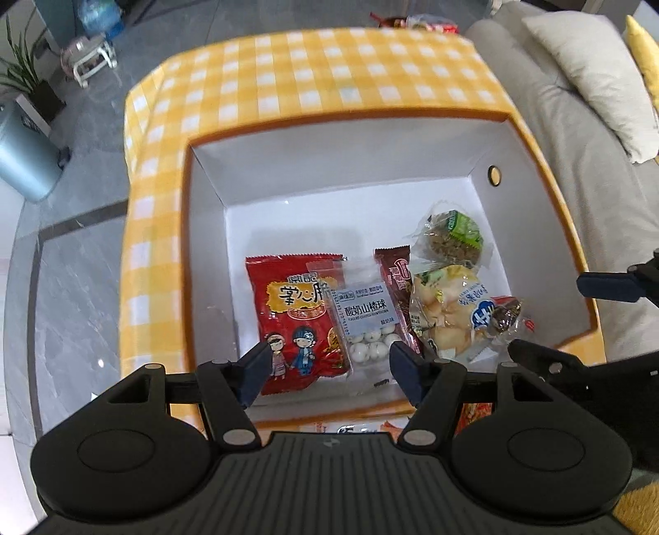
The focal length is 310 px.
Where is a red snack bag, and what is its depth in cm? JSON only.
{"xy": [293, 316], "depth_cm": 25.5}
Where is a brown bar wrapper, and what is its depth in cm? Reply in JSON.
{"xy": [394, 259], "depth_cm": 28.5}
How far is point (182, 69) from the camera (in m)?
0.40
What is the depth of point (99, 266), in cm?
71.1
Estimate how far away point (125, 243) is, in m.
0.30
